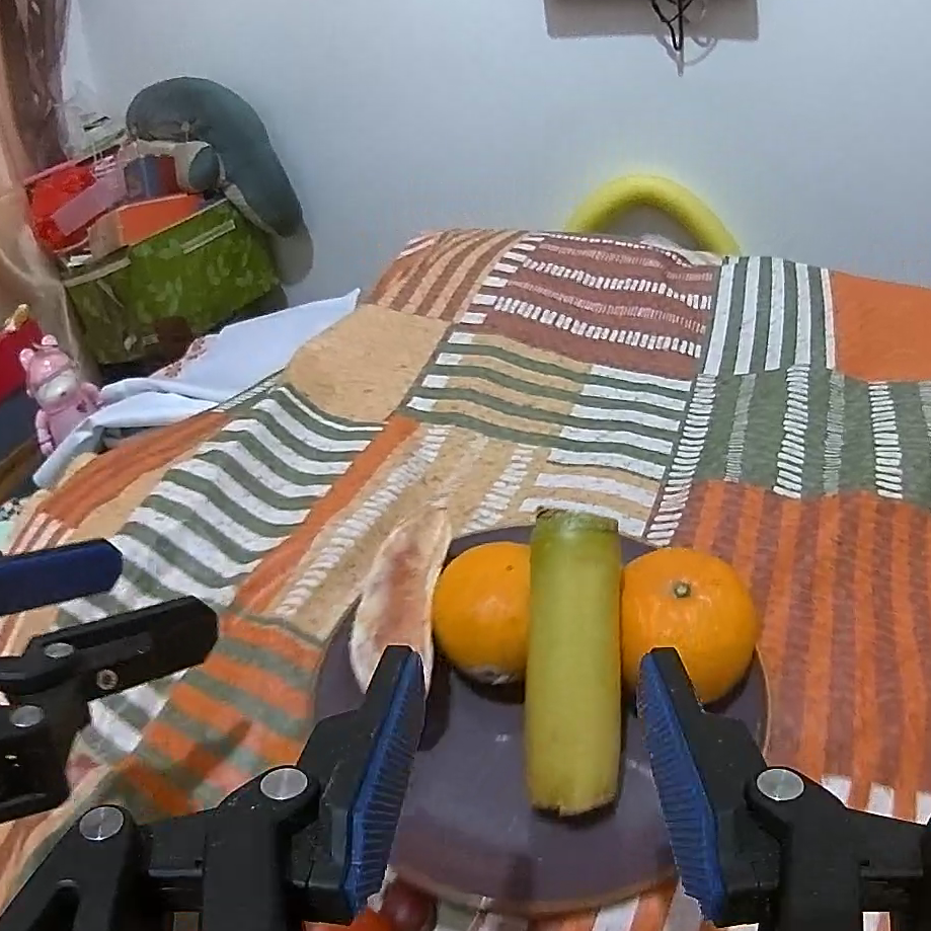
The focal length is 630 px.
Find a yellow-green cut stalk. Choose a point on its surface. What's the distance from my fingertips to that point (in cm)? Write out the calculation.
Where the fingertips would meet: pixel (531, 687), depth: about 12.9 cm
Yellow-green cut stalk: pixel (574, 664), depth: about 21.4 cm
Forward = object depth - fingertip depth = 21.4 - 12.9 = 8.5 cm
Right of the fingertips: about 1.6 cm
Down from the fingertips: about 1.6 cm
Straight-line distance = sqrt(forward^2 + right^2 + down^2) = sqrt(8.5^2 + 1.6^2 + 1.6^2) = 8.8 cm
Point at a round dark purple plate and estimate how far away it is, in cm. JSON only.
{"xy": [473, 842], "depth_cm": 21.2}
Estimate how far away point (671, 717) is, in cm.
9.2
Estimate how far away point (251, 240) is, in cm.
141.8
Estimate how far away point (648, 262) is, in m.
0.541
